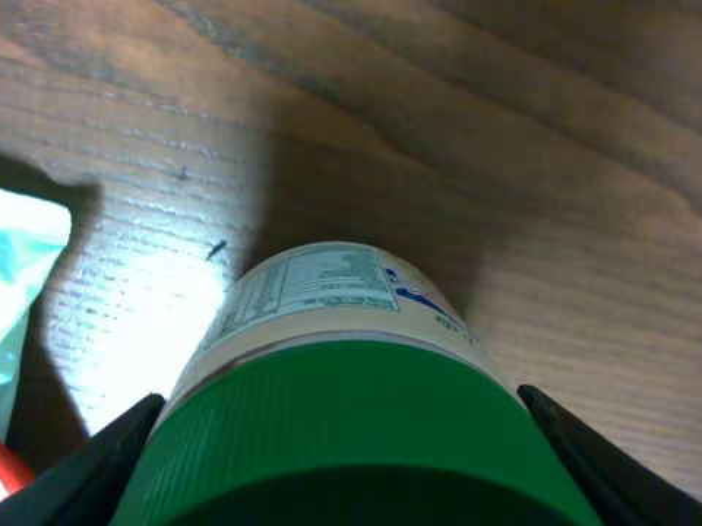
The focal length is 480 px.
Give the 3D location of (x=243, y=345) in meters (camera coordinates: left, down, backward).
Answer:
(0.018, 0.013, -0.077)

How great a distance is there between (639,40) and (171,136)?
117mm

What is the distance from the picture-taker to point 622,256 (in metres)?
0.13

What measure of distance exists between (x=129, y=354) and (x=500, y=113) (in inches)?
4.59

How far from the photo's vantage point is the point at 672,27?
117mm

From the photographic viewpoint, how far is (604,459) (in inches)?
2.63

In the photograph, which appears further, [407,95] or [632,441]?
[632,441]

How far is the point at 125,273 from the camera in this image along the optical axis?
122 mm

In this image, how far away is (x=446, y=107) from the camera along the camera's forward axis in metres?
0.12

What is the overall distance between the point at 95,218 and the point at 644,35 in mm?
143

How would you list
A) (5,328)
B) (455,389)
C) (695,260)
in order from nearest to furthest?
(455,389)
(5,328)
(695,260)

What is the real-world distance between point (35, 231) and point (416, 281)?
0.09 m

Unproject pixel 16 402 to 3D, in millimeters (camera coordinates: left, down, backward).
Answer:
(94, 39, -129)

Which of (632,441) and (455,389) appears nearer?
(455,389)

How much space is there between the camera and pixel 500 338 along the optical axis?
0.14m

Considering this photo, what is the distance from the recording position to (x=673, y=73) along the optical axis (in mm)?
120

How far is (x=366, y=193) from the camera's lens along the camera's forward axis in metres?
0.12

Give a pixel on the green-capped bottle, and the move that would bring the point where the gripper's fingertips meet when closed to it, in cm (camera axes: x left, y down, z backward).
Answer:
(340,316), offset (-0.2, -2.5, 1.4)
